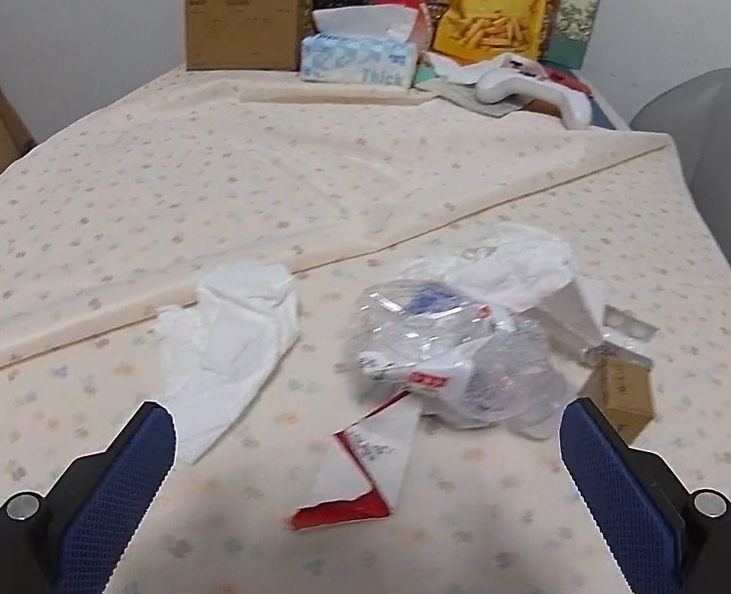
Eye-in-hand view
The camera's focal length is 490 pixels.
Operator: Which is the far one, the spot at (163, 392) or the spot at (658, 285)?
Robot: the spot at (658, 285)
Operator: Is it the spot at (459, 338) or the spot at (320, 43) that's farther from the camera?
Robot: the spot at (320, 43)
Operator: How do the trash @ (445, 354) and the spot at (468, 205) compare, which is closer to the camera?
Robot: the trash @ (445, 354)
Operator: Less than 80 millimeters from the camera: is that where the spot at (204, 573) is? Reply YES or NO.
Robot: NO
Operator: Guess how far the spot at (706, 384) is from the lens. (Unit: millimeters) No need to be exact.
Robot: 254 millimeters
Operator: Judging from the image, how far is the trash @ (445, 354) from the spot at (204, 573)? (Unit: millimeters) No need to be exact.
Robot: 131 millimeters
